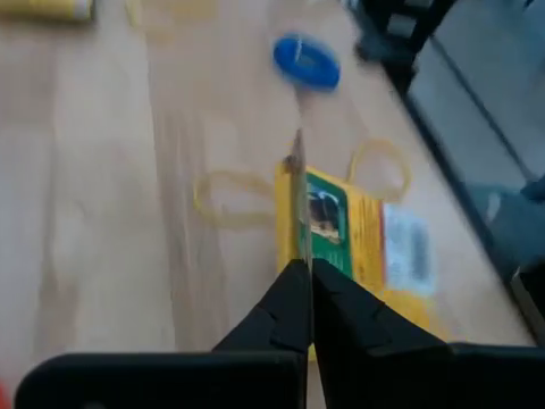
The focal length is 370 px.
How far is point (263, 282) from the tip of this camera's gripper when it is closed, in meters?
0.060

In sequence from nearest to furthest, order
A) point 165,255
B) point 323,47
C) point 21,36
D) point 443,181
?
1. point 165,255
2. point 21,36
3. point 443,181
4. point 323,47

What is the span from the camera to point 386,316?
2.71 inches

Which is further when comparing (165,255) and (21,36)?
(21,36)

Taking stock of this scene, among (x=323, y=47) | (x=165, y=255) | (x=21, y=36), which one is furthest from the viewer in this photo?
(x=323, y=47)

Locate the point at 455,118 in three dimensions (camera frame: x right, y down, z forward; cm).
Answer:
(97.4, -45.5, 195.6)

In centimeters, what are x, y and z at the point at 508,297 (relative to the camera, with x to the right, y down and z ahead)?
(13.5, 5.3, 20.9)

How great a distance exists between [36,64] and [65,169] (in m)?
0.073

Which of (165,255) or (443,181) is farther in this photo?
(443,181)

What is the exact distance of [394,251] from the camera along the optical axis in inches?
7.83

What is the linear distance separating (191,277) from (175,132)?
0.274 feet

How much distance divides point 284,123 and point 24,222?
148 mm

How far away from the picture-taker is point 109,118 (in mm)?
189

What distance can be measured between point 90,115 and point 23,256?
0.264 feet

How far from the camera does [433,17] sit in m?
0.520

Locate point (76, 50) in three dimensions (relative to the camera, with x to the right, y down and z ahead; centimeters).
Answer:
(-11.2, -8.8, 20.9)

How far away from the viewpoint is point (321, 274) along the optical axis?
93 millimetres

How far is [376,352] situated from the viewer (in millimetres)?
57

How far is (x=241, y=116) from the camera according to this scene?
0.221m

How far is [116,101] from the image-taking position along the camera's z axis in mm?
197

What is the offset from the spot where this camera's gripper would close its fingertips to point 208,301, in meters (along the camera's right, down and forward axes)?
(-0.036, 0.020, 0.044)

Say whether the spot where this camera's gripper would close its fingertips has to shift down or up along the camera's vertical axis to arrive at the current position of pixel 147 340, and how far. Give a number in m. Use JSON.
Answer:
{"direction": "down", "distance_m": 0.031}

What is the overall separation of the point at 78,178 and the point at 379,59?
0.250 m

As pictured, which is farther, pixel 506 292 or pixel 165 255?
pixel 506 292

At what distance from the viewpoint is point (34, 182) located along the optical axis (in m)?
0.158

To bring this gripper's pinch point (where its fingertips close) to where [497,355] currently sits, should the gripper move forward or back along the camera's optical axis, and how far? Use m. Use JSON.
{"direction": "back", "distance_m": 0.074}

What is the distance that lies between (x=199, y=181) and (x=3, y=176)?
0.275 ft
